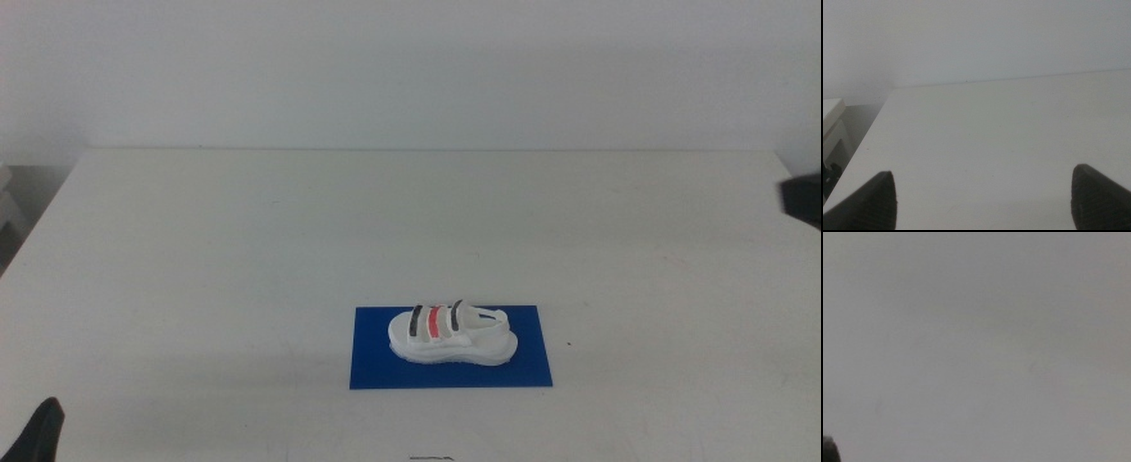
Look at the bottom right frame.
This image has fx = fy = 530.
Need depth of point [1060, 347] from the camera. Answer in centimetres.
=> About 47.6 cm.
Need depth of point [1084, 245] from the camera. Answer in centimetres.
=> About 54.1 cm.
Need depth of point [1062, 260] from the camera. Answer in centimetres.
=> About 52.7 cm.
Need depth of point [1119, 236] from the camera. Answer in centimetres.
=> About 55.3 cm.
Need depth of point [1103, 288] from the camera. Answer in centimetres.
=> About 51.5 cm.
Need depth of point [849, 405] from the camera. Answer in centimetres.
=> About 42.3 cm.
